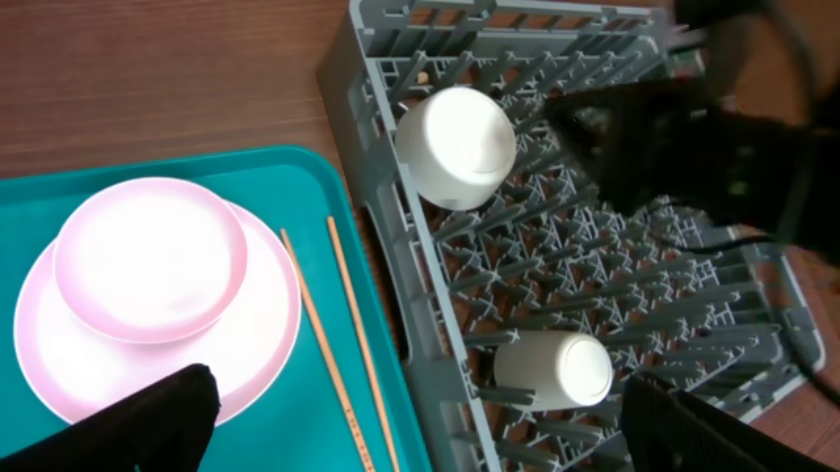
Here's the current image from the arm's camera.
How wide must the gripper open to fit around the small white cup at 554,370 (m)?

about 0.063 metres

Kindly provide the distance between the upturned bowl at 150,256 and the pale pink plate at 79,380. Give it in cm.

about 9.8 centimetres

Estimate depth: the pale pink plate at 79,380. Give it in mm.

about 299 millimetres

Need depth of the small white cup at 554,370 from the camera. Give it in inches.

about 13.2 inches

